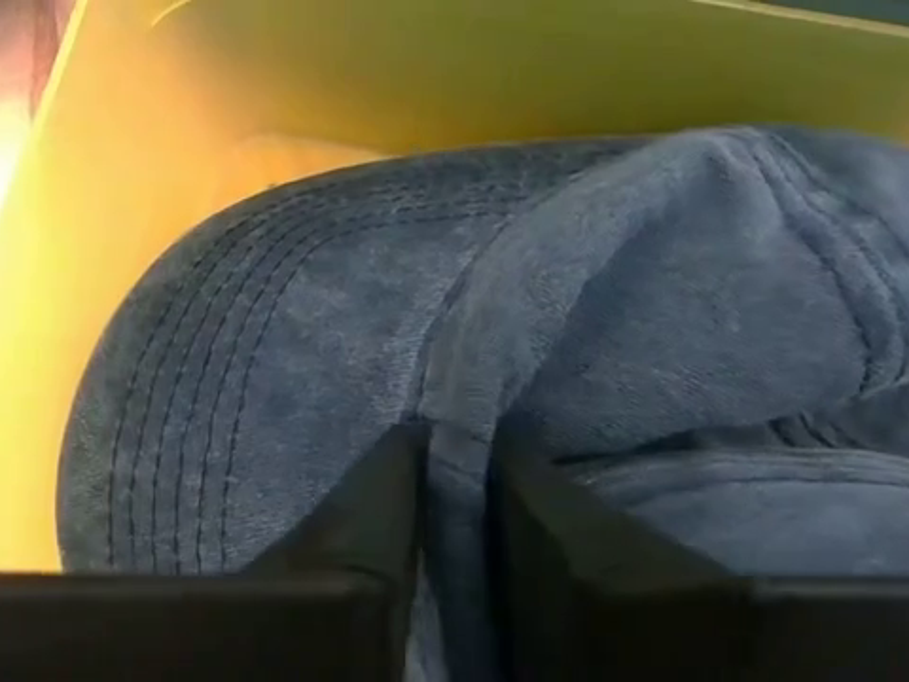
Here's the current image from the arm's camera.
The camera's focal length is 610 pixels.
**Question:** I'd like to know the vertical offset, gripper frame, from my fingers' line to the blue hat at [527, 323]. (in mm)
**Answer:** Up: 27 millimeters

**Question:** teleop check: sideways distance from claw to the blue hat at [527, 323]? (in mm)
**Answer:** Right: 12 millimeters

